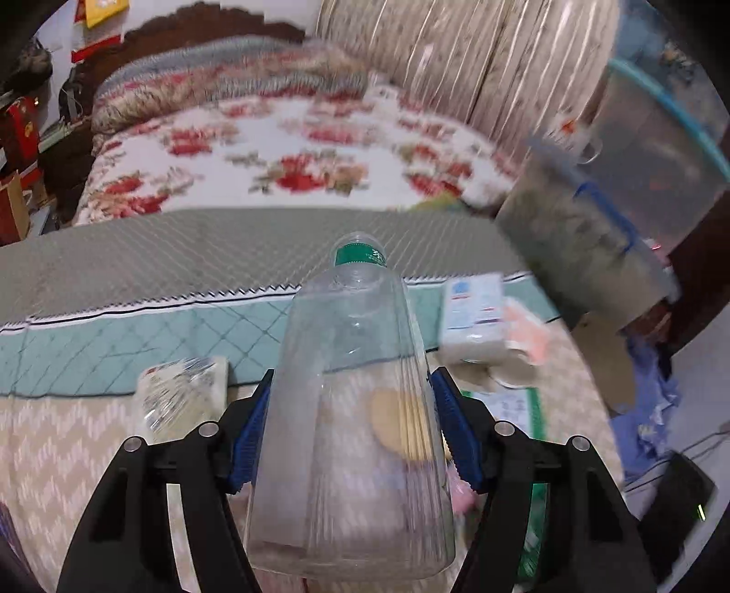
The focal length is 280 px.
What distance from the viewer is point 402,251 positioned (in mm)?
345

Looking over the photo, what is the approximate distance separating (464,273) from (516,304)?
0.301ft

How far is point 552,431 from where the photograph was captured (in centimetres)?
23.0

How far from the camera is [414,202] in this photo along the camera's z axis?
55.0cm

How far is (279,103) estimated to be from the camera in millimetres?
888

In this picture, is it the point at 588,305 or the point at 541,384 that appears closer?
the point at 541,384

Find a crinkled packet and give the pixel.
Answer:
[183, 392]

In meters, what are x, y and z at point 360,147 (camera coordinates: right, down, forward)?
(0.006, -0.447, 0.697)

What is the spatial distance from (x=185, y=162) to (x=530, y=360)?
2.418 ft

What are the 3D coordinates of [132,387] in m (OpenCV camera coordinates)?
(-0.175, 0.063, 0.159)

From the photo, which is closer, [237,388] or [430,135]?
[237,388]

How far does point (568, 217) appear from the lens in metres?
0.425

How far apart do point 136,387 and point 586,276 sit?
0.712 m

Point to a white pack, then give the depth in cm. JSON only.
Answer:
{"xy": [475, 315], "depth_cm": 23.7}

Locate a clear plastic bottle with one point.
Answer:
[351, 456]

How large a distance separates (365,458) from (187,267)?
26.0 cm

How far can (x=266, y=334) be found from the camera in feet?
0.740

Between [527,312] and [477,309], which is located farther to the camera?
[527,312]

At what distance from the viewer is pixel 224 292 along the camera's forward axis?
24.0 centimetres

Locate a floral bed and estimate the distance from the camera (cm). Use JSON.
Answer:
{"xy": [297, 155], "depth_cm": 59.2}

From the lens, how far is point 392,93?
1145 millimetres
